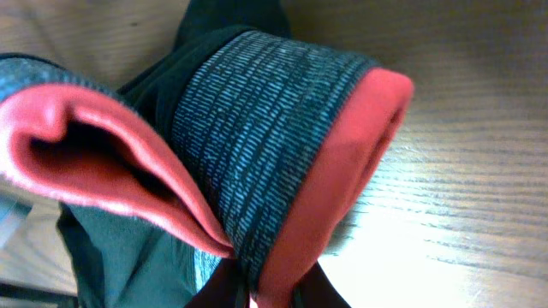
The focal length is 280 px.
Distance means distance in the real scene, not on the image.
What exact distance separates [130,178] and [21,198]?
321 millimetres

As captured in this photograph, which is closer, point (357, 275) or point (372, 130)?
point (372, 130)

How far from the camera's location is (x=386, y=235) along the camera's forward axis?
0.531 feet

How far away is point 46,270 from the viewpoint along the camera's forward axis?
0.31m

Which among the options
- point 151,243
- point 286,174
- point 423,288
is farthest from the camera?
point 151,243

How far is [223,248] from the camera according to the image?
0.280ft

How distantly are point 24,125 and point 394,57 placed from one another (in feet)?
0.48

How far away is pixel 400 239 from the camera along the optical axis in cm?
15.9

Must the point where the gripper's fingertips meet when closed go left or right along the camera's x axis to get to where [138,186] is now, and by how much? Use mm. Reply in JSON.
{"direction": "left", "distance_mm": 38}

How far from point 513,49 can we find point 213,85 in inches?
5.24

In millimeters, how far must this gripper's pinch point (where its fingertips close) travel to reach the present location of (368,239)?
94

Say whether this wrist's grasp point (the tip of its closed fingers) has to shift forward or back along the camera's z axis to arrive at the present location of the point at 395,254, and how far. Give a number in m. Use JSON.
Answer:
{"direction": "forward", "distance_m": 0.068}

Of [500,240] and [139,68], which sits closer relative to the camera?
[500,240]

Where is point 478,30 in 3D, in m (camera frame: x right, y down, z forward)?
(0.095, -0.056, 0.126)

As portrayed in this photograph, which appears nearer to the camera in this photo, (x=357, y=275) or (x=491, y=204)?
(x=491, y=204)

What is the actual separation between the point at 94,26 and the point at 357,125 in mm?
225

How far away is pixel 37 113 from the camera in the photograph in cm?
6.0

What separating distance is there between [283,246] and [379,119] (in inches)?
1.67

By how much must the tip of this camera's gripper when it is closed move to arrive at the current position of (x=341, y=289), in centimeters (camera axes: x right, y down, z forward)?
(4.6, 5.5, 8.6)

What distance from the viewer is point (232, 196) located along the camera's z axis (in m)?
0.08

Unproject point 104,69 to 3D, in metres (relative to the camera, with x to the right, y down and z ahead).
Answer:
(-0.129, -0.065, 0.214)

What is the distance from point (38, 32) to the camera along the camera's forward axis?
0.23m

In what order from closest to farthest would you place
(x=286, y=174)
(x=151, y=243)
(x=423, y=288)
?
(x=286, y=174) → (x=423, y=288) → (x=151, y=243)

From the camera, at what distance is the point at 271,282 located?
72 millimetres

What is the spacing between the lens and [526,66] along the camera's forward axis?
0.402ft

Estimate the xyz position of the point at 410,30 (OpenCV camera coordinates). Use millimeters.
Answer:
(68, -60, 135)
